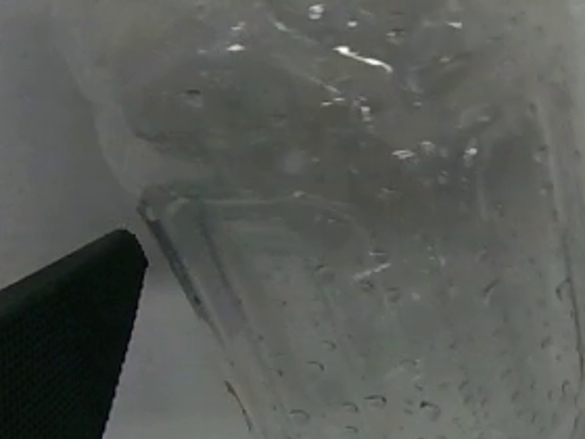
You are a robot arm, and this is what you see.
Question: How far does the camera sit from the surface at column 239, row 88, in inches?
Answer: From where the picture was taken, the surface at column 239, row 88 is about 6 in away.

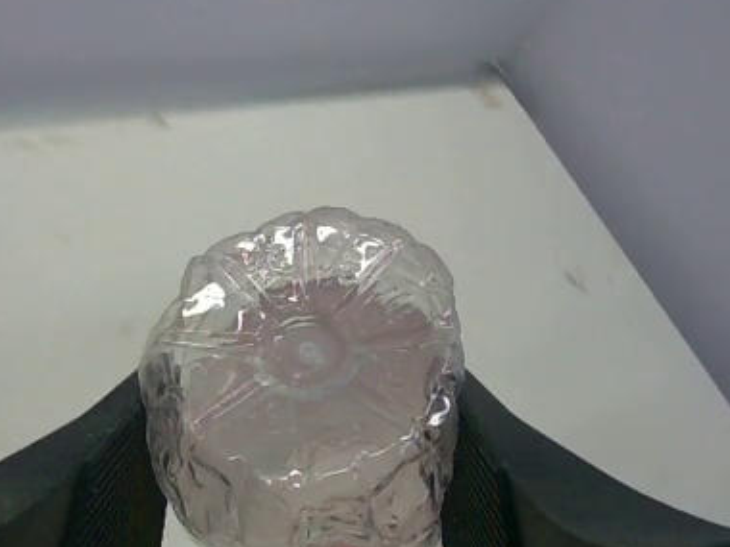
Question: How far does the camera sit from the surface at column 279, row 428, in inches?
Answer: From where the picture was taken, the surface at column 279, row 428 is about 4 in away.

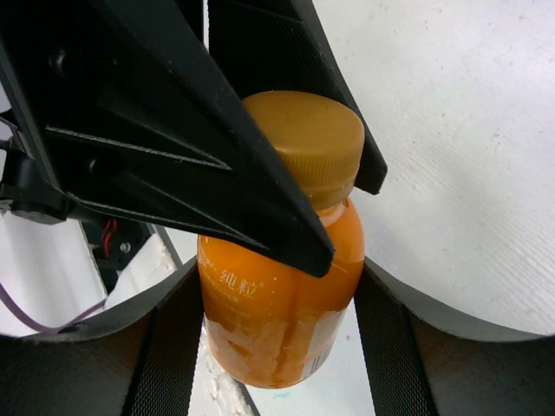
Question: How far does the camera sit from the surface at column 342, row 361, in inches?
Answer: From where the picture was taken, the surface at column 342, row 361 is about 11 in away.

